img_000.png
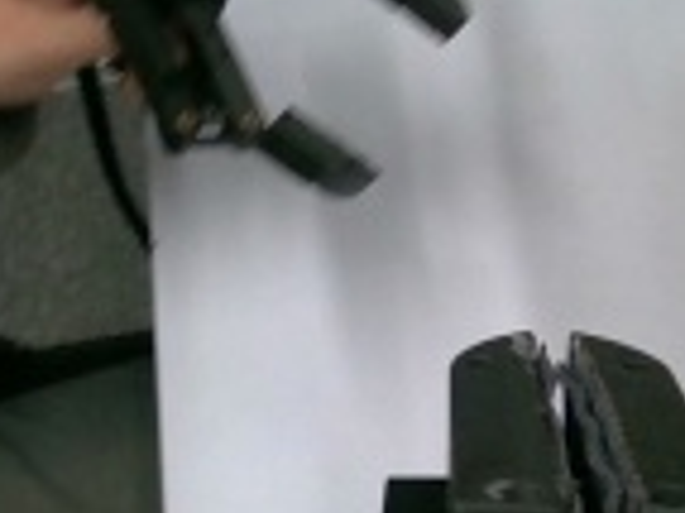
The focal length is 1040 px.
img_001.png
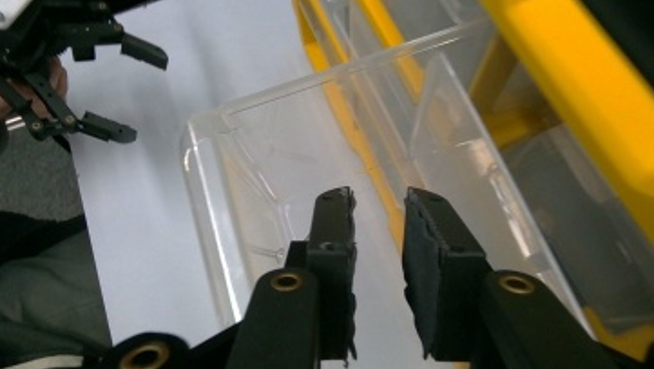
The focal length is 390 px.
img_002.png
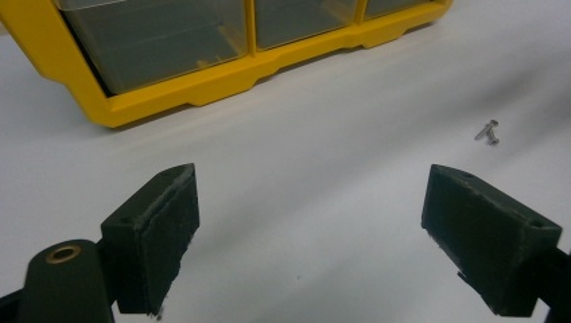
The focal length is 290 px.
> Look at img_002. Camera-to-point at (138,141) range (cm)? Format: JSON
{"answer_cm": 22.6}
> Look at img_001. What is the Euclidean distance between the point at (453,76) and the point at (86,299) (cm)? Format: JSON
{"answer_cm": 52.9}
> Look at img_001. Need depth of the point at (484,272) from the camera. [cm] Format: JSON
{"answer_cm": 7.4}
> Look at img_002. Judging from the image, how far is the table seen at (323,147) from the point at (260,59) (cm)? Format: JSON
{"answer_cm": 9.7}
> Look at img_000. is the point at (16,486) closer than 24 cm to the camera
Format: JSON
{"answer": false}
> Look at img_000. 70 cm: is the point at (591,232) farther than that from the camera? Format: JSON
{"answer": false}
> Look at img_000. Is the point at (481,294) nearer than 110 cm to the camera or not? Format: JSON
{"answer": true}
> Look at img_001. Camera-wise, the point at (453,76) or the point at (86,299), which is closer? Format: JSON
{"answer": "point at (453,76)"}
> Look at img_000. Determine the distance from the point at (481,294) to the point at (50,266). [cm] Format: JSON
{"answer_cm": 93.6}
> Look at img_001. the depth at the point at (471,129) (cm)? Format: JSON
{"answer_cm": 11.1}
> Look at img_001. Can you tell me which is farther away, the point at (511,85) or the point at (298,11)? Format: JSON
{"answer": "point at (298,11)"}
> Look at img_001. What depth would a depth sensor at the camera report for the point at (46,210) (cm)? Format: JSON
{"answer_cm": 114.2}
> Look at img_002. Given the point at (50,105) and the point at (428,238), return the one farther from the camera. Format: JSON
{"answer": "point at (50,105)"}
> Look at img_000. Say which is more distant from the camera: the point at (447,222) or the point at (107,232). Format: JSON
{"answer": "point at (107,232)"}
